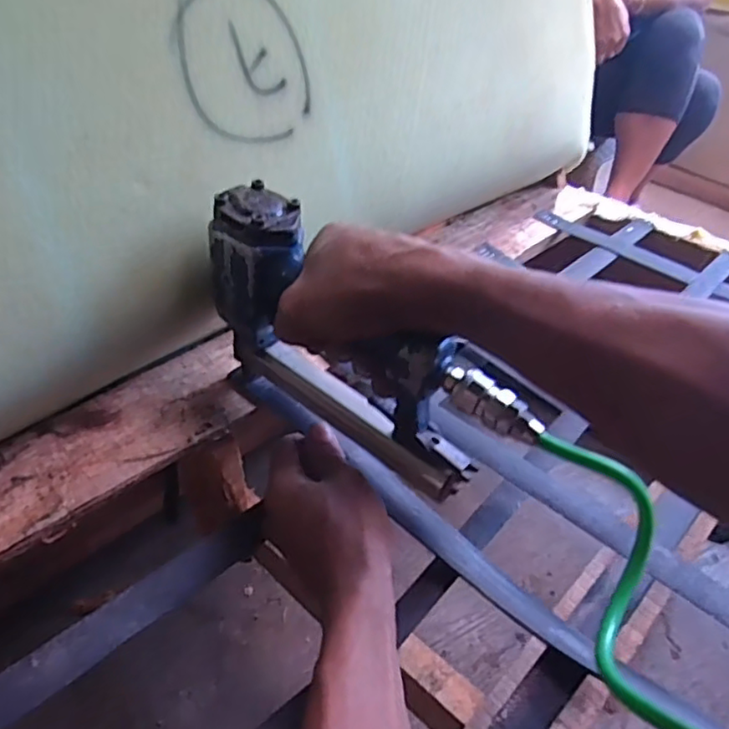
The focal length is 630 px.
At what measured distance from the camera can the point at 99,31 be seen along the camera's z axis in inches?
13.53

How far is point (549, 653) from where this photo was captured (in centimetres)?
36.5

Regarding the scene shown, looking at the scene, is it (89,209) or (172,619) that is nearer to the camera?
(89,209)

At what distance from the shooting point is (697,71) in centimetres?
117.7

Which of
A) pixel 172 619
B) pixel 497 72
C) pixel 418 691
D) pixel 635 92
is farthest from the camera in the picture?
pixel 635 92

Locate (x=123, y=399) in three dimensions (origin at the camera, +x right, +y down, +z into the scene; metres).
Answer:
(-0.173, 0.025, 0.456)

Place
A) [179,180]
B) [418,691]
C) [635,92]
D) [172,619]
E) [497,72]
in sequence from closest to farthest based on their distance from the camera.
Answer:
[179,180] → [418,691] → [497,72] → [172,619] → [635,92]

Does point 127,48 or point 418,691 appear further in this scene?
point 418,691

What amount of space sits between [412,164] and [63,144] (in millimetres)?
280

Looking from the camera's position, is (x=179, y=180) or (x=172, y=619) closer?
(x=179, y=180)

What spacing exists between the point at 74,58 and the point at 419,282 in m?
0.223

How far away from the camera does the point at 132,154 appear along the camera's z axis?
370mm

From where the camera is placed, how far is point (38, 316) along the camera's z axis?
35.7cm

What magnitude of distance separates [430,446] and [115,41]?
29.1 cm

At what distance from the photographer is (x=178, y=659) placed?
623 millimetres

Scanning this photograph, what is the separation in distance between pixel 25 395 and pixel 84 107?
0.166 meters

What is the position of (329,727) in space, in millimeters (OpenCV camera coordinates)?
(-16, 169, 295)

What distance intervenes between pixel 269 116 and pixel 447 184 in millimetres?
203

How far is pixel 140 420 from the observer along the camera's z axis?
1.452ft

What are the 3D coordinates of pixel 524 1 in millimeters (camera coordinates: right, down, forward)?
(147, -334, 584)

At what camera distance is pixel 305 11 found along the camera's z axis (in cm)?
42.8

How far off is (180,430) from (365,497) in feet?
0.470

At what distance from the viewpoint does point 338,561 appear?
36.7cm
